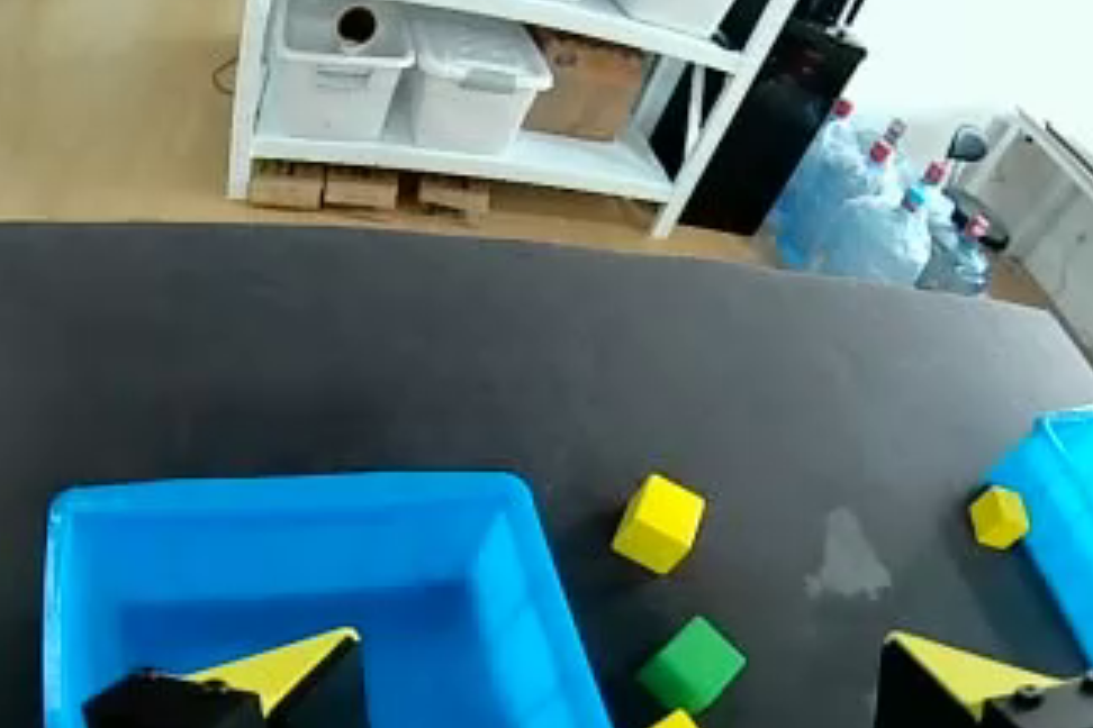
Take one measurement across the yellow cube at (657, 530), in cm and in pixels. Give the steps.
Real size: about 4.2 cm
Edge pixels: (640, 565), (679, 486)
Apparent size = sqrt((679 - 640)^2 + (565 - 486)^2) = 88 px
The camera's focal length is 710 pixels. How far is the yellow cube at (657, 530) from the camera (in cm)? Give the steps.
Depth = focal length * real size / apparent size = 710 * 4.2 / 88 = 33.9 cm
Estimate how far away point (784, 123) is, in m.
1.781
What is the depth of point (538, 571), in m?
0.242
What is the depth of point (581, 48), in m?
1.521
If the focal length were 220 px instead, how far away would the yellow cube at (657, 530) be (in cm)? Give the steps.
Depth = focal length * real size / apparent size = 220 * 4.2 / 88 = 10.5 cm
